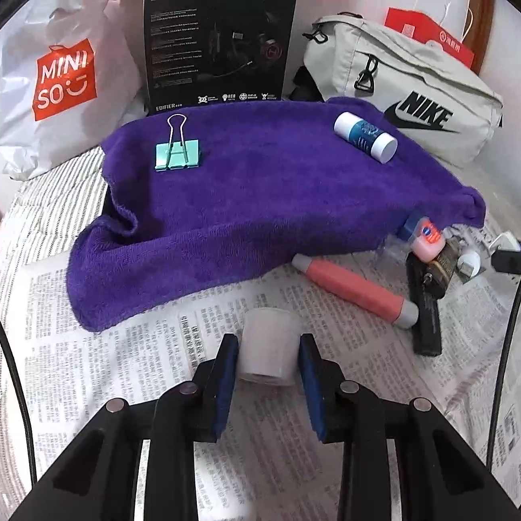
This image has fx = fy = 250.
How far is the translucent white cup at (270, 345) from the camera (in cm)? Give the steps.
Physical size: about 2.6 cm
Endpoints: (240, 340), (298, 351)
Size in the image = sqrt((298 - 240)^2 + (351 - 340)^2) = 59 px
Depth = focal length * physical size / size in the image = 250 * 2.6 / 59 = 11.0 cm
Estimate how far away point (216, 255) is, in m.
0.128
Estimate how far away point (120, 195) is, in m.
0.143
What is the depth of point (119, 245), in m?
0.122
